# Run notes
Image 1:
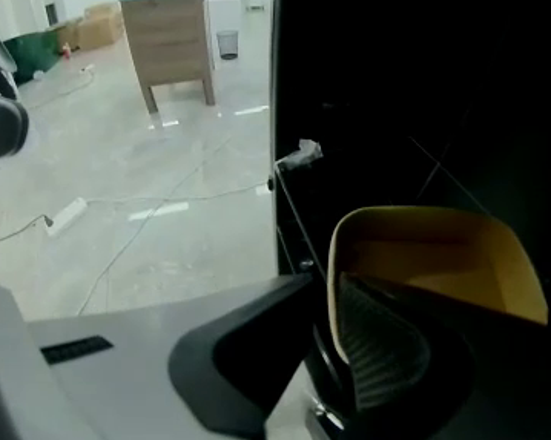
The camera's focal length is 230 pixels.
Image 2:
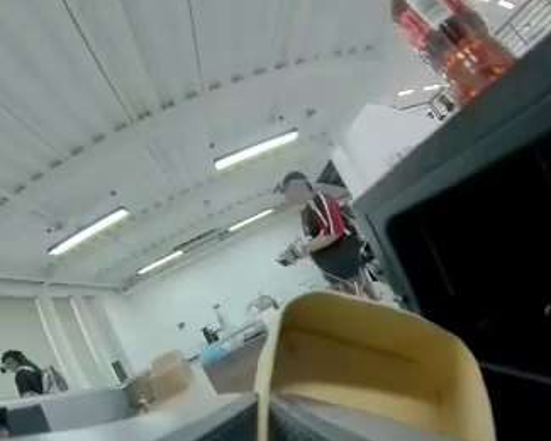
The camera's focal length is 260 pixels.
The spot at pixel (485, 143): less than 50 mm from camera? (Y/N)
N
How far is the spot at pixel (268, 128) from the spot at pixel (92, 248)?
Approximately 2906 mm
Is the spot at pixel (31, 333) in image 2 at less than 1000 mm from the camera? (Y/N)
N
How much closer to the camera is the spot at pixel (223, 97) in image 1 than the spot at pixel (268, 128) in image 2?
1794 mm
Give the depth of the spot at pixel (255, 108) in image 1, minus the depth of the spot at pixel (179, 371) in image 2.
-2035 mm
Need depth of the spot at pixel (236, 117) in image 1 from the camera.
Approximately 1232 mm
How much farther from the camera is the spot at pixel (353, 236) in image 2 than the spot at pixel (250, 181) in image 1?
622 mm
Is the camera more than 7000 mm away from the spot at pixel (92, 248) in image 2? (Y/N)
N
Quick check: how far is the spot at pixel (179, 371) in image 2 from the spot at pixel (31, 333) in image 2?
Approximately 2281 mm
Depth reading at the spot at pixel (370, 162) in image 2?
Approximately 3719 mm
